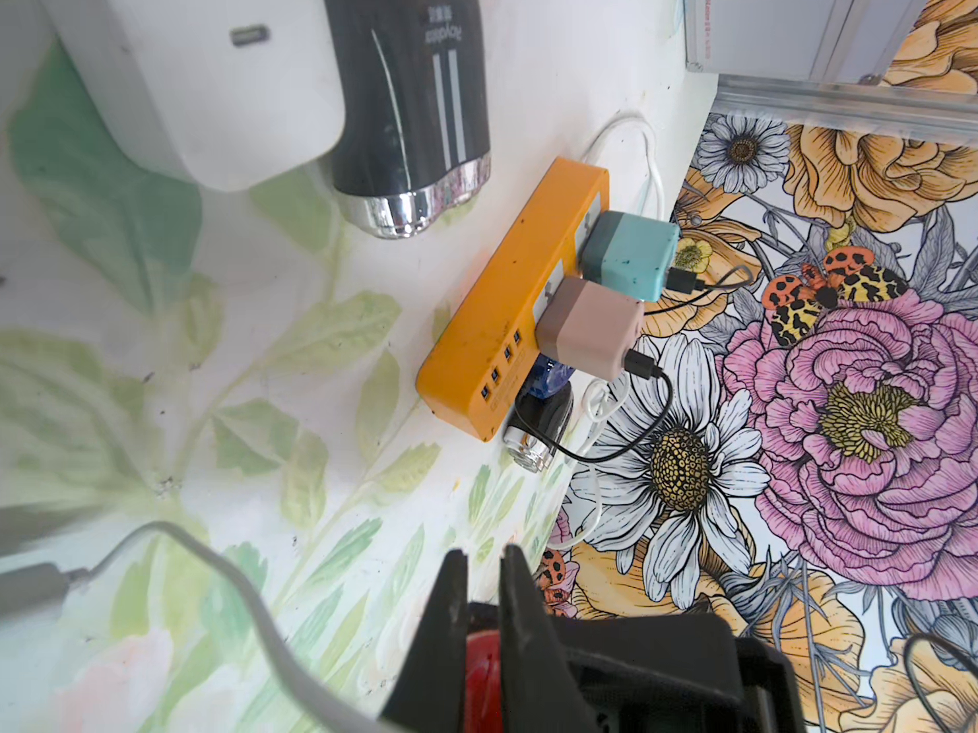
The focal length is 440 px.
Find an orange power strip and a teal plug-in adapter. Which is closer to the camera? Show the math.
Orange power strip: pixel (482, 357), depth ~ 21.1 cm
Teal plug-in adapter: pixel (631, 245), depth ~ 25.3 cm
Compare the depths: 21.1 < 25.3
Closer: orange power strip
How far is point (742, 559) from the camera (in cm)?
58.2
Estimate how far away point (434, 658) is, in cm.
6.6
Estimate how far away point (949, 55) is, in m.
0.508
